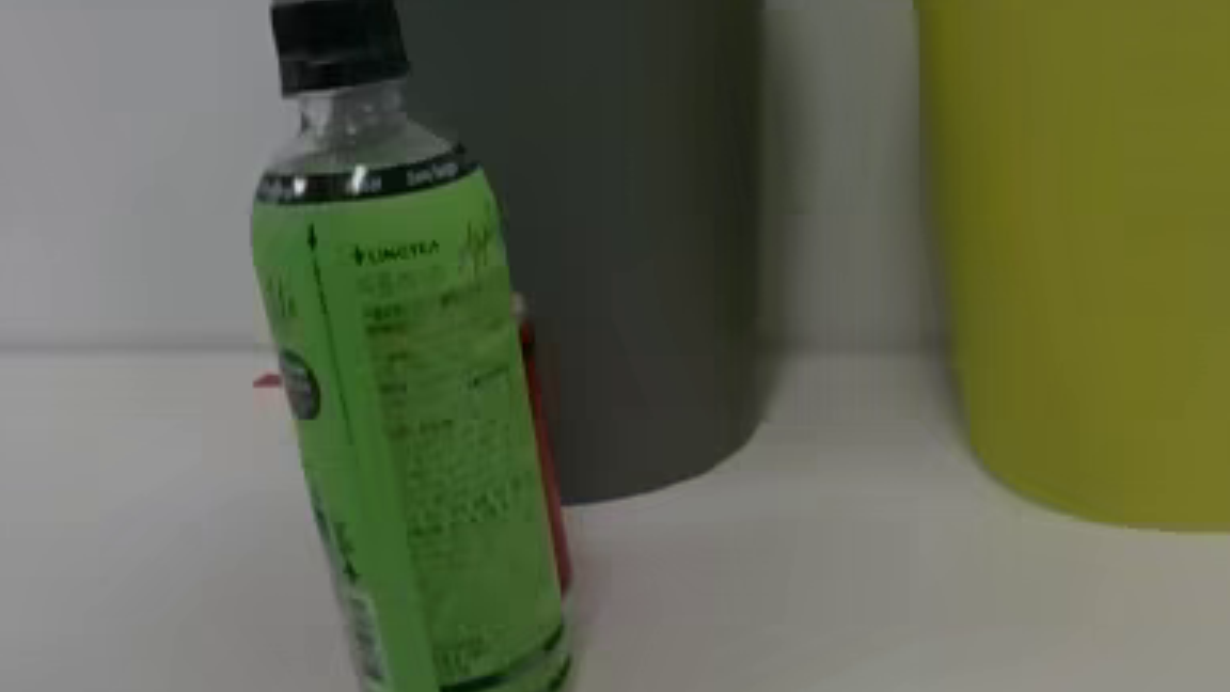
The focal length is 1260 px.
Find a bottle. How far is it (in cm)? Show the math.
Pixel: (382, 273)
Edges: (291, 393), (521, 353)
Span in the image = √((521 - 291)² + (393 - 353)²) = 233 px
True span ≈ 6.0 cm
Distance from the camera = focal length × true span / span in the image = 1260 × 6.0 / 233 = 32.4 cm
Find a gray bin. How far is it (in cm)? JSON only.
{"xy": [606, 75], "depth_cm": 43.0}
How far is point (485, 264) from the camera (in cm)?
31.6
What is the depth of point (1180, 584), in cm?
40.5
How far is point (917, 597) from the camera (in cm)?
41.4
